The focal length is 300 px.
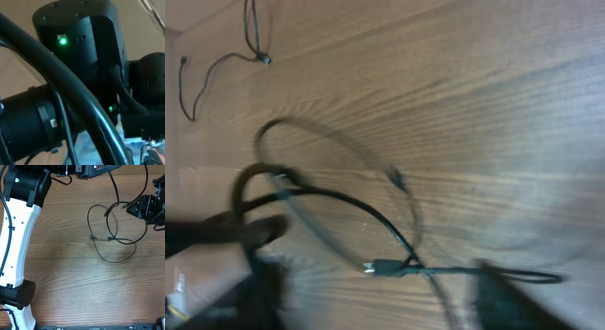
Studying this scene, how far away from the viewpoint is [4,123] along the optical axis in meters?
0.264

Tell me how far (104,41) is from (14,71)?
0.719m

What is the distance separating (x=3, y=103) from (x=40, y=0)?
641 millimetres

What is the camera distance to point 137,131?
0.885ft

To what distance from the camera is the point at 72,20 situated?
0.240 meters

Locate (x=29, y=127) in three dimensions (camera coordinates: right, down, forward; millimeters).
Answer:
(-43, 37, 267)

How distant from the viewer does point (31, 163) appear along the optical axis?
0.824 m

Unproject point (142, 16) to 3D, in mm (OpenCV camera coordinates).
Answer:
(176, -192, 840)

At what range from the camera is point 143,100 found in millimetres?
264

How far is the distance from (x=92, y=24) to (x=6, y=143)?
119 millimetres

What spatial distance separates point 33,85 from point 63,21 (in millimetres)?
753

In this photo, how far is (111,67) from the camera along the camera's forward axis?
10.38 inches

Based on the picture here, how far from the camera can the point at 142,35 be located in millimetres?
872

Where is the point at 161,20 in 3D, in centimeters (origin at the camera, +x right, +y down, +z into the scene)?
(23.2, -18.2, 83.6)

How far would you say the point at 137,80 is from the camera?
276 millimetres

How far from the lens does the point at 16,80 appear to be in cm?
92.1

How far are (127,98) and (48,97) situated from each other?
0.070 m

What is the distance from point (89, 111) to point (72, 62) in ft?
0.605
